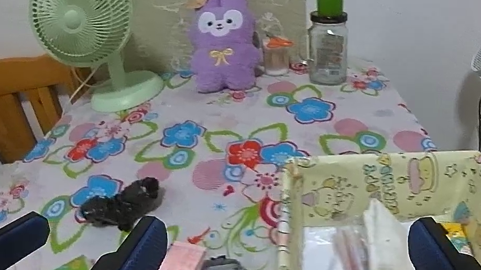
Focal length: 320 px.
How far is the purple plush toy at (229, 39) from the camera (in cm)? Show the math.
Physical size ≈ 12.5 cm
Endpoints: (191, 42), (253, 38)
Size in the image = √((253 - 191)² + (42 - 38)²) = 62 px
Depth = focal length × physical size / size in the image = 320 × 12.5 / 62 = 64.5 cm
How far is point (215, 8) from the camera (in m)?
0.623
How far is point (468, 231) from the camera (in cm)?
27.2
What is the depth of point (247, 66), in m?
0.624
